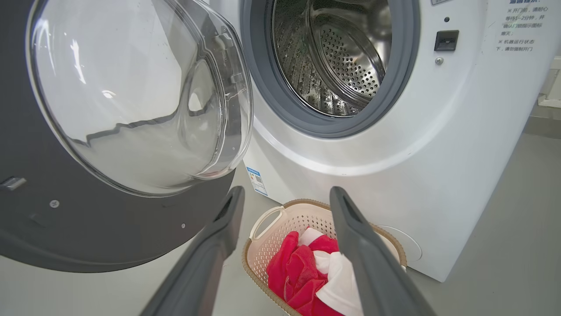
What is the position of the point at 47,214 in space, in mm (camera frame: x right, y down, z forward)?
(-205, 49, 182)

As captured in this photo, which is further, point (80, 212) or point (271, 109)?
point (271, 109)

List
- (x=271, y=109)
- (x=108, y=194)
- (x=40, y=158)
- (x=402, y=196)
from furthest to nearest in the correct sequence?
(x=271, y=109)
(x=402, y=196)
(x=108, y=194)
(x=40, y=158)

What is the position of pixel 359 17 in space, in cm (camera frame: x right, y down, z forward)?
(22.4, -39.5, 58.9)

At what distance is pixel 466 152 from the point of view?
0.886 feet

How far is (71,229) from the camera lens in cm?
20.0

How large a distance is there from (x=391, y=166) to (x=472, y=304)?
0.33 meters

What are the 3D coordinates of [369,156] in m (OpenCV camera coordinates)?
(0.166, -0.003, 0.392)

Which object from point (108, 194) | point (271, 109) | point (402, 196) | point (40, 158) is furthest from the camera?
point (271, 109)

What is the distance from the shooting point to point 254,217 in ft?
2.32

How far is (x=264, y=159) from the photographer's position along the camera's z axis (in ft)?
2.01

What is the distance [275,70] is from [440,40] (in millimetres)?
325

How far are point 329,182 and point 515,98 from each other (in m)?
0.32

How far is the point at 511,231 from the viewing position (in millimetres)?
488

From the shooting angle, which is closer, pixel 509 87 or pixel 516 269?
pixel 509 87

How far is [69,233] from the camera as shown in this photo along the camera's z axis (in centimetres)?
19.8

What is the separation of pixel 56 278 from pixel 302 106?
977 millimetres

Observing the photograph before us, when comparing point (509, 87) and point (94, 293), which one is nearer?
point (509, 87)

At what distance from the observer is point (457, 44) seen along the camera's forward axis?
0.766 ft

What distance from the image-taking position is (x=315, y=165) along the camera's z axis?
1.618ft

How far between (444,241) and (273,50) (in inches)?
19.71

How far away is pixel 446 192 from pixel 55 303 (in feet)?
3.44

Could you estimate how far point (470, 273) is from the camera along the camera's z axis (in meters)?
0.44
